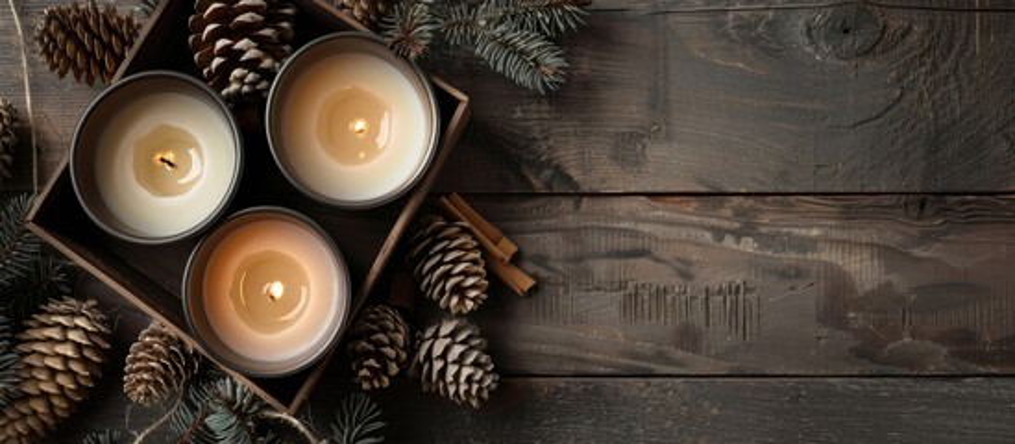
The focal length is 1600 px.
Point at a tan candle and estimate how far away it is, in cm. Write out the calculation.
Location: (352, 121)
Opposite edges: (294, 56), (409, 185)
Size in pixels = sqrt((409 - 294)^2 + (185 - 56)^2) = 173 px
Real size: about 8.3 cm
Distance from the camera = focal length * real size / size in pixels = 1600 * 8.3 / 173 = 76.8 cm
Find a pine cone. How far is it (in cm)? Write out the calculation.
Location: (448, 265)
Opposite edges: (426, 215), (470, 309)
Size in pixels = sqrt((470 - 426)^2 + (309 - 215)^2) = 104 px
Real size: about 5.0 cm
Distance from the camera = focal length * real size / size in pixels = 1600 * 5.0 / 104 = 76.9 cm
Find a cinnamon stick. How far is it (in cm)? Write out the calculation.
Location: (489, 246)
Opposite edges: (450, 195), (527, 293)
Size in pixels = sqrt((527 - 450)^2 + (293 - 195)^2) = 125 px
Real size: about 6.2 cm
Distance from the camera = focal length * real size / size in pixels = 1600 * 6.2 / 125 = 79.4 cm
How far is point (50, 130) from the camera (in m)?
0.80
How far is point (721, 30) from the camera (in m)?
0.79
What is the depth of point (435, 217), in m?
0.78
